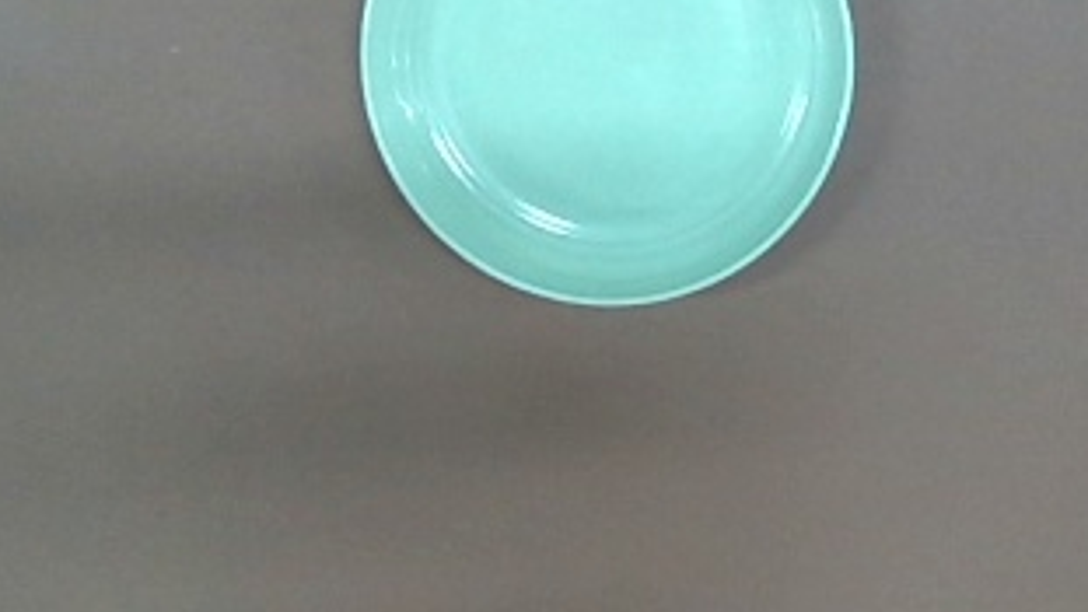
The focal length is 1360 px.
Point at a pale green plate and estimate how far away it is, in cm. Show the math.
Location: (610, 29)
Opposite edges: (362, 57), (851, 57)
Size in pixels = 851 − 362 = 489 px
Actual size ≈ 19.8 cm
Distance from the camera = focal length × actual size / size in pixels = 1360 × 19.8 / 489 = 55.1 cm
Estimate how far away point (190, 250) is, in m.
0.591
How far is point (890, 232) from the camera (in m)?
0.578
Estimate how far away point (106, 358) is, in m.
0.603
